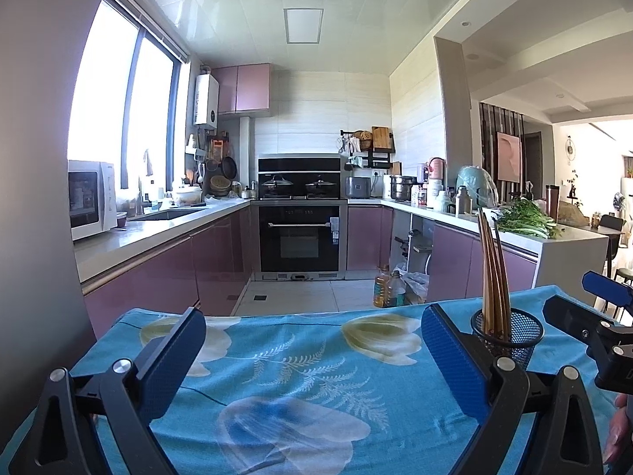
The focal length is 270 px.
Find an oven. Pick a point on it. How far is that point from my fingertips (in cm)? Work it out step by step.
Where the fingertips would meet: pixel (312, 302), depth ~ 13.1 cm
Oven: pixel (301, 240), depth ~ 254.0 cm
Forward = object depth - fingertip depth = 254.0 - 13.1 = 240.9 cm
Right of the fingertips ~ -10.9 cm
Down from the fingertips ~ 4.2 cm
Distance = sqrt(forward**2 + right**2 + down**2) = sqrt(240.9**2 + (-10.9)**2 + 4.2**2) = 241.2 cm
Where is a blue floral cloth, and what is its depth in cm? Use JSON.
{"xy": [326, 414], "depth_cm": 23.5}
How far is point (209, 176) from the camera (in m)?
2.657
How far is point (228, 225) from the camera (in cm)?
181.1
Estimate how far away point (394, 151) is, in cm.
289.2
